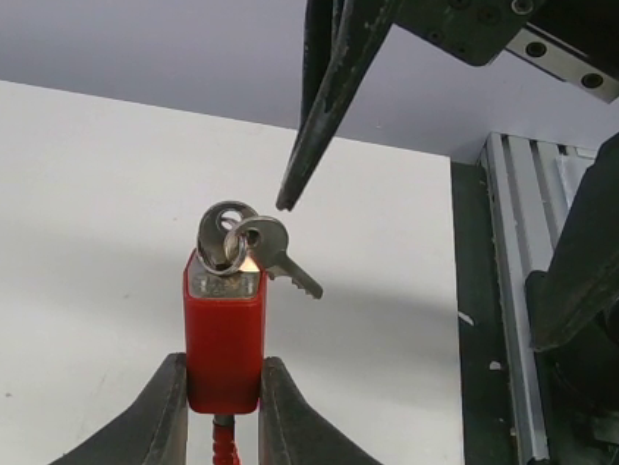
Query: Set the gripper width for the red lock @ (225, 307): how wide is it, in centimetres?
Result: A grasp on the red lock @ (225, 307) requires a jaw opening of about 1.7 cm.
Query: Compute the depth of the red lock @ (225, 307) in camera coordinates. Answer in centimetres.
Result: The red lock @ (225, 307) is at a depth of 12.1 cm.
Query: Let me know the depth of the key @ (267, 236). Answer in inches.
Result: Relative to the camera, the key @ (267, 236) sits at a depth of 5.1 in.
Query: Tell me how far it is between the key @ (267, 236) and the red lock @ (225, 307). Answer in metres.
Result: The segment joining the key @ (267, 236) and the red lock @ (225, 307) has a length of 0.020 m.
